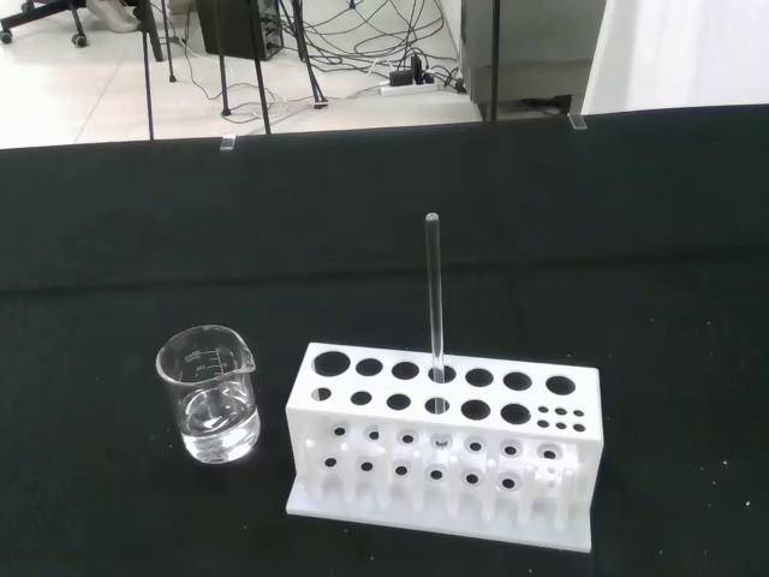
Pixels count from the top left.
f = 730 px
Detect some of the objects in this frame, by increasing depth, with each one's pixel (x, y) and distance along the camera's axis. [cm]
glass stirring rod: [431, 226], 44.0 cm
glass beaker: [206, 370], 62.4 cm
white power strip: [388, 90], 285.1 cm
black computer tower: [276, 35], 318.2 cm

